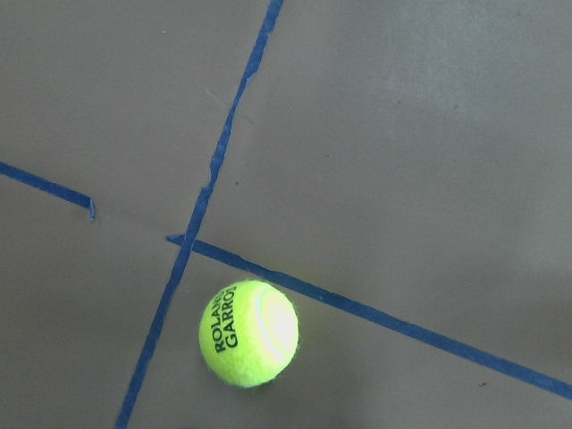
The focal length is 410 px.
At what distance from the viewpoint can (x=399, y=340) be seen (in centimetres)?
30.9

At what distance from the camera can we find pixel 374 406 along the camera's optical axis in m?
0.310

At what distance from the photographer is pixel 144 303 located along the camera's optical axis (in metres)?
0.336

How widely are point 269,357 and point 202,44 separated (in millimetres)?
246

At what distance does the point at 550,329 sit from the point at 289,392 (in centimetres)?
19.7

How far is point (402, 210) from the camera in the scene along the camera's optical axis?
31.1cm

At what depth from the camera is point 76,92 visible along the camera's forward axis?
348 mm

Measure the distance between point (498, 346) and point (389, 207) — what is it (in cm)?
12.7

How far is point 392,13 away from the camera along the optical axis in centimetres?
31.5

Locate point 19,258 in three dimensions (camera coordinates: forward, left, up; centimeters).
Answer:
(35.2, 22.9, -3.9)

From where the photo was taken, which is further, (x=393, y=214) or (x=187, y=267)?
(x=187, y=267)

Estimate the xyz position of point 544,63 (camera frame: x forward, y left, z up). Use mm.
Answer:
(300, -188, 109)

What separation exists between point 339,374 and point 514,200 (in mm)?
182

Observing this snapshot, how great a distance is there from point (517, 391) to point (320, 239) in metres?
0.178

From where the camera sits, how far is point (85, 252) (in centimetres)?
34.4

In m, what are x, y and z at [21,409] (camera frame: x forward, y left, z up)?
(0.348, 0.225, -0.167)

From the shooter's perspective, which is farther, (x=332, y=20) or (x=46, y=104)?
(x=46, y=104)

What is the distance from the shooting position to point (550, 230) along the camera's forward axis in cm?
29.7

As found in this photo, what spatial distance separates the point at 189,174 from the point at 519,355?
28.2 centimetres

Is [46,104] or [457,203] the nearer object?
[457,203]

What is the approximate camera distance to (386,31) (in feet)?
1.034
